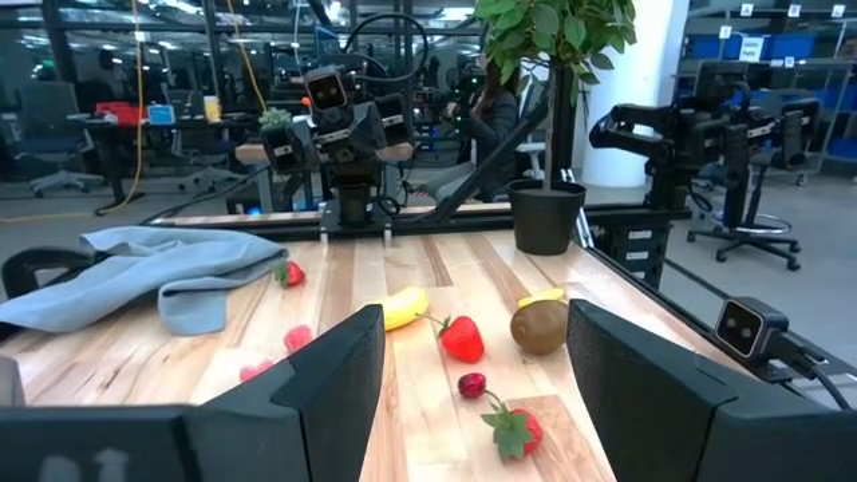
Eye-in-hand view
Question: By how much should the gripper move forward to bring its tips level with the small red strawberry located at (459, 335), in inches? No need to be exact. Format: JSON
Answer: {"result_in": 10}

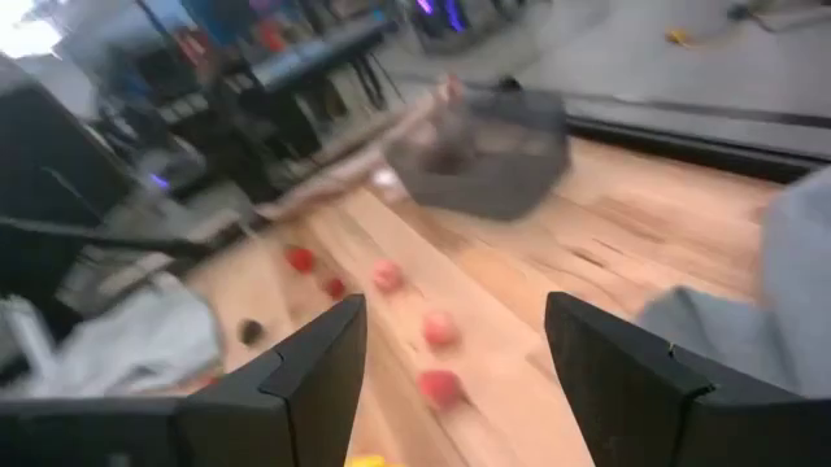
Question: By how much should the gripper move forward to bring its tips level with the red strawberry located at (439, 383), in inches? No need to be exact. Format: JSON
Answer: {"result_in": 6}

